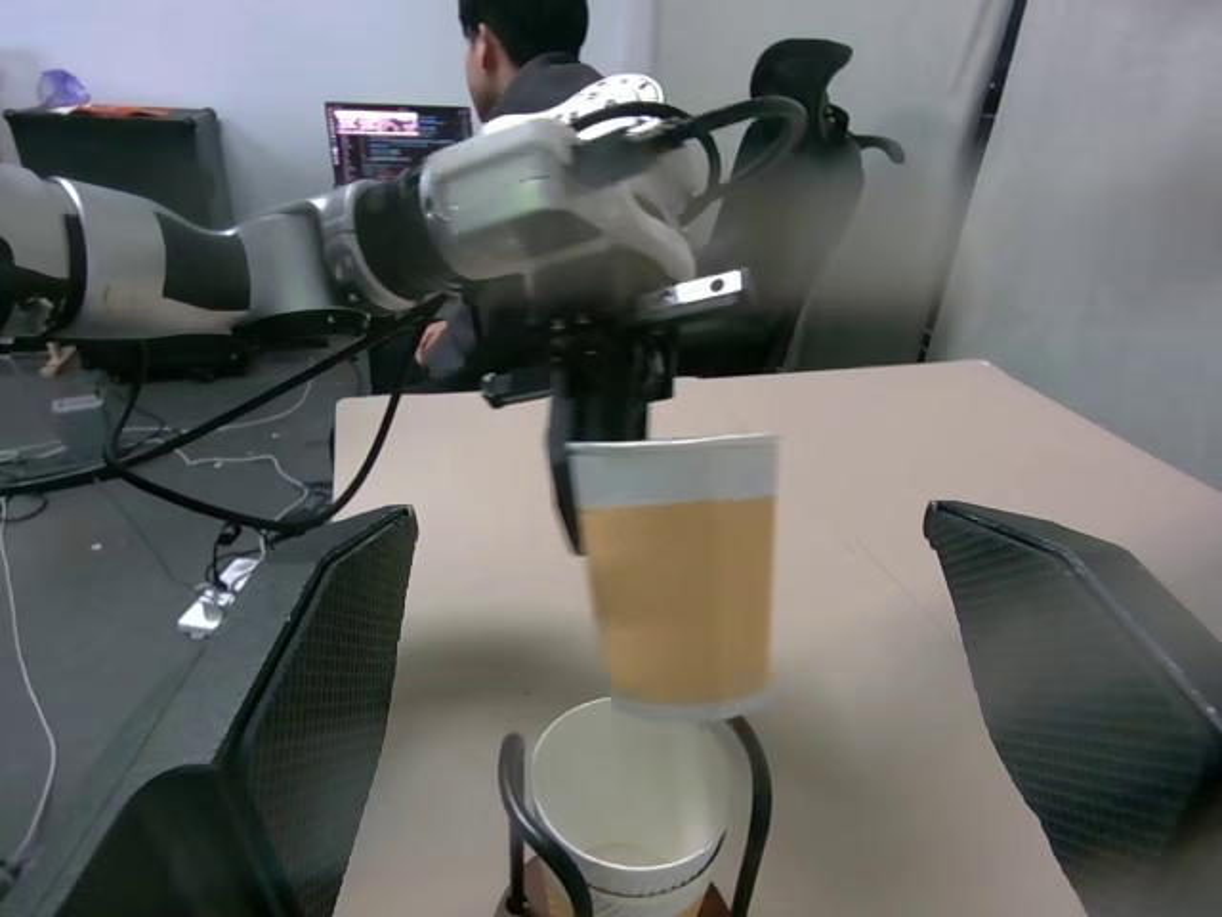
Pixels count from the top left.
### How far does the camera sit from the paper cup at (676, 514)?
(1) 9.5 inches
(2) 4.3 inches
(1)

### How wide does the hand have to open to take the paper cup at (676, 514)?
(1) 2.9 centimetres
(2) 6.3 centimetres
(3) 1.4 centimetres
(2)

